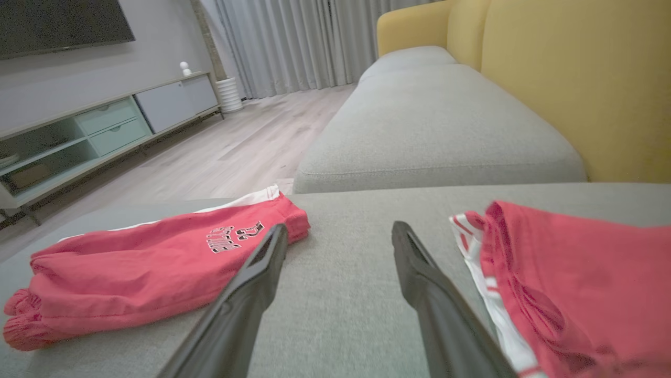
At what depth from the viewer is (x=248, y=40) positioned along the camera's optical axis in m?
3.274

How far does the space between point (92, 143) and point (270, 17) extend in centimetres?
251.7

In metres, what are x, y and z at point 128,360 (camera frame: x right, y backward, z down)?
(-0.161, -0.193, 0.116)

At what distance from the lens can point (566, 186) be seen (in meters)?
0.314

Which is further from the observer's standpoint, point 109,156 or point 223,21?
point 223,21

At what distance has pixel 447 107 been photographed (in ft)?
2.053

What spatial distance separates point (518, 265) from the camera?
166mm

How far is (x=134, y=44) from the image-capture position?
2.206 metres

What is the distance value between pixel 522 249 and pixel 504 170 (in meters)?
0.322

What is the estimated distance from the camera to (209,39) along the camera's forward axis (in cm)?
275.5

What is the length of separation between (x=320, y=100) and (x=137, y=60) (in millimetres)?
1693

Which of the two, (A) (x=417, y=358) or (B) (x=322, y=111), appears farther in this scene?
(B) (x=322, y=111)

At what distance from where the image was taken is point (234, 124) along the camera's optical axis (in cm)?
255.1

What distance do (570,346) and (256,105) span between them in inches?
139.82

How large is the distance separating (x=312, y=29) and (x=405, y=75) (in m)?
2.596

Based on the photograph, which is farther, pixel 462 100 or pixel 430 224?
pixel 462 100

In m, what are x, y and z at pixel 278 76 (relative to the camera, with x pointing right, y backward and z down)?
(-0.781, -3.450, -1.795)

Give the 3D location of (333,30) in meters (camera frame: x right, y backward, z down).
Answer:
(-0.038, -3.024, -2.130)

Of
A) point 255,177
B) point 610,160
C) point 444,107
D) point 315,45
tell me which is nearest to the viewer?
point 610,160

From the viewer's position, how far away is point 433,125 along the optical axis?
21.65 inches

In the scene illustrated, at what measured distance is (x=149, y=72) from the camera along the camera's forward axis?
2342 millimetres

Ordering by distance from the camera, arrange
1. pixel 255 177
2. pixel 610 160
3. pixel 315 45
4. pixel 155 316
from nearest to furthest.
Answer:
pixel 155 316 < pixel 610 160 < pixel 255 177 < pixel 315 45

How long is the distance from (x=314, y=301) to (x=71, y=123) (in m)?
2.225
